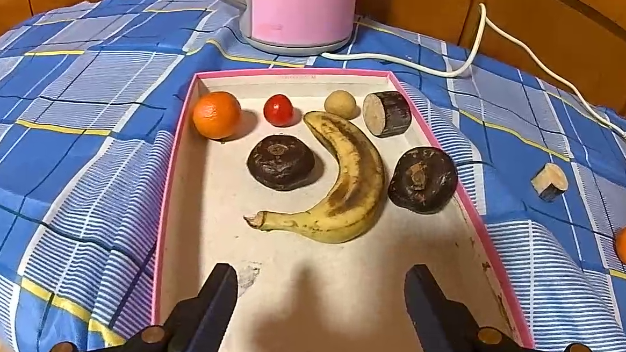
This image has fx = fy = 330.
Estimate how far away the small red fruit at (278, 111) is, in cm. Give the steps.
True span ≈ 2.8 cm
Endpoints: (271, 96), (285, 126)
Span in the image = √((285 - 271)² + (126 - 96)²) = 33 px
Distance = focal length · true span / span in the image = 330 · 2.8 / 33 = 28.0 cm
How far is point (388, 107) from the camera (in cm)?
25.7
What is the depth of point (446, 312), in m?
0.086
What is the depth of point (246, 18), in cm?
34.8
